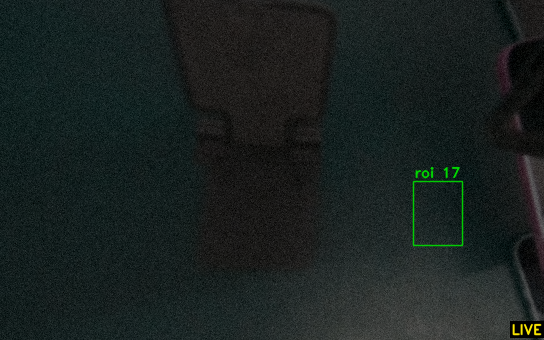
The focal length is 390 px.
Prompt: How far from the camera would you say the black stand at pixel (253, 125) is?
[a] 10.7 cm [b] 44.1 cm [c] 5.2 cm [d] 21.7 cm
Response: d

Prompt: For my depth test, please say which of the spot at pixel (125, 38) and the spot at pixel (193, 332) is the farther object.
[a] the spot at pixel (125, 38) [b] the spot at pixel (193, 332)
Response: a

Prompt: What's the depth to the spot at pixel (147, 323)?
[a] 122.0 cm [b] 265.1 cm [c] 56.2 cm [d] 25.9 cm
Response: d

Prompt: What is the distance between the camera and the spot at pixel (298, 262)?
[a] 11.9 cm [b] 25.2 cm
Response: b

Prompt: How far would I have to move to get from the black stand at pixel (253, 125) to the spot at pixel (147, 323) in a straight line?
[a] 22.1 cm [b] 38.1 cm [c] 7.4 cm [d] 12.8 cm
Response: d

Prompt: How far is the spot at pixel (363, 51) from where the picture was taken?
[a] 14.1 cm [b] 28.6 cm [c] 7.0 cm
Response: b

